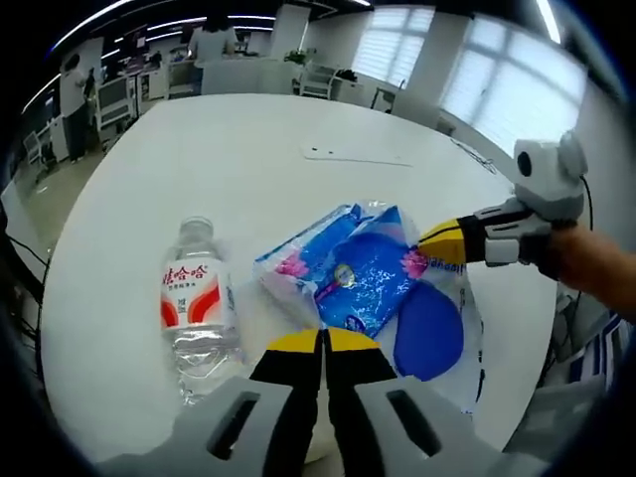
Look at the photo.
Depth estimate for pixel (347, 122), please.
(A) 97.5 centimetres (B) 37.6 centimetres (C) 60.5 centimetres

C

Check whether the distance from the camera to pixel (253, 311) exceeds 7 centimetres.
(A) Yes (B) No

A

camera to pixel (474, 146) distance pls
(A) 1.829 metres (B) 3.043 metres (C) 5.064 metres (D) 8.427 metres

A

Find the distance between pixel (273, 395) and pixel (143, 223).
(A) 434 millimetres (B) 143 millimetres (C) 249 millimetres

C

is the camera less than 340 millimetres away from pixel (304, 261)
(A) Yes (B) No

A

